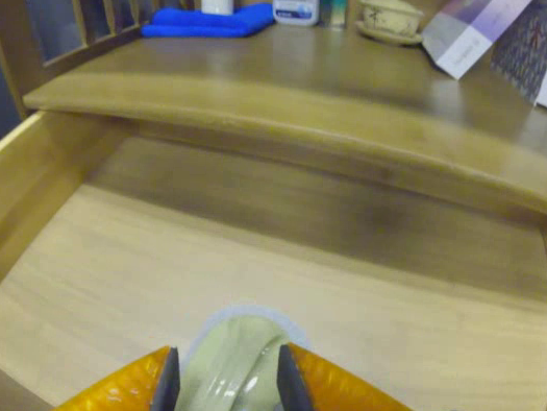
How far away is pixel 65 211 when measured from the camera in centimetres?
27.4

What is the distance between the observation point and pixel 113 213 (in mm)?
276

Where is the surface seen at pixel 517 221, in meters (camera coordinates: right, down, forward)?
(0.269, 0.016, 0.292)

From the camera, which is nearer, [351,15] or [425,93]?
[425,93]

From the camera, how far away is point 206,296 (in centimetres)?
22.3

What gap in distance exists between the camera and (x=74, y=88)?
0.737 feet

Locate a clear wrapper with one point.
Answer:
(229, 384)

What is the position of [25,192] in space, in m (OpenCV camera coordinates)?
(-0.210, -0.015, 0.230)

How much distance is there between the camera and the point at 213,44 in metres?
0.307

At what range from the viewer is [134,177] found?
12.32 inches

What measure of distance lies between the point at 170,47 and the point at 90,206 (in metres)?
0.203

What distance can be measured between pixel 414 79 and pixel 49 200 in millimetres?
353

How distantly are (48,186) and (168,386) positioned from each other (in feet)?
0.816

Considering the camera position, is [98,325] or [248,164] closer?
[98,325]

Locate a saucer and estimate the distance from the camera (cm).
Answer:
(389, 38), 33.8 cm

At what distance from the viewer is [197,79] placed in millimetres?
227

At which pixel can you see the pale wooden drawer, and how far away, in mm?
[286, 275], 240 mm

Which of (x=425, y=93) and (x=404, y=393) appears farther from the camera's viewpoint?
(x=425, y=93)

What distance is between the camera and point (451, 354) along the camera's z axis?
0.192 m

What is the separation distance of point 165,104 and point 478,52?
29.0 centimetres
